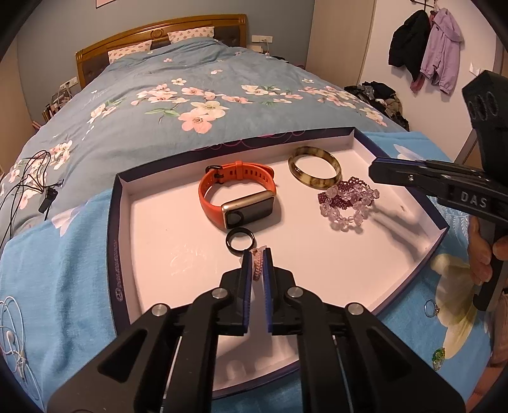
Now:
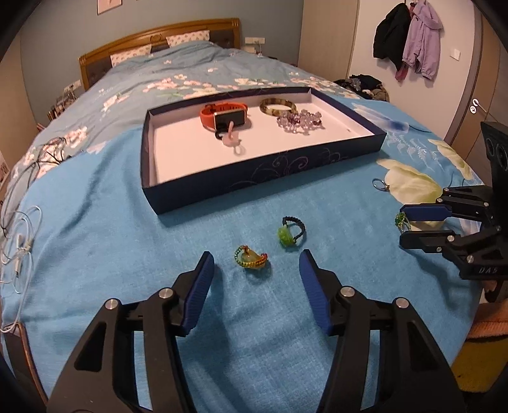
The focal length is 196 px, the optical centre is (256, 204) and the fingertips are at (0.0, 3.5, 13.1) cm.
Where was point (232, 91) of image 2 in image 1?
[249, 136]
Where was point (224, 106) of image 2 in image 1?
[236, 170]
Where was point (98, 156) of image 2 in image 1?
[62, 245]
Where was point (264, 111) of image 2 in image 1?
[297, 175]
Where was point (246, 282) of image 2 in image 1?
out of view
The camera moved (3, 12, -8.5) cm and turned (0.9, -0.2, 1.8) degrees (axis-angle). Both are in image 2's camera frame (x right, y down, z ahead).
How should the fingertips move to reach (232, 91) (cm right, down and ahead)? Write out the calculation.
In image 1: (249, 136)
Lens distortion: too large to triangulate
Estimated depth ≈ 27.8 cm
Right of the camera ≈ -3.8 cm
Down from the camera ≈ -18.2 cm
Offset = (right, down, depth) - fingertips = (-3.8, -18.2, 27.8) - (0.0, 3.5, 13.1) = (-3.8, -21.7, 14.7) cm
Between the fingers? no
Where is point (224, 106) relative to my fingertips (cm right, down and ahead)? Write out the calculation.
In image 1: (236, 170)
Lens distortion: too large to triangulate
Estimated depth ≈ 26.9 cm
Right of the camera ≈ -4.9 cm
Down from the camera ≈ -14.9 cm
Offset = (right, down, depth) - fingertips = (-4.9, -14.9, 26.9) - (0.0, 3.5, 13.1) = (-4.9, -18.4, 13.8) cm
Between the fingers? no
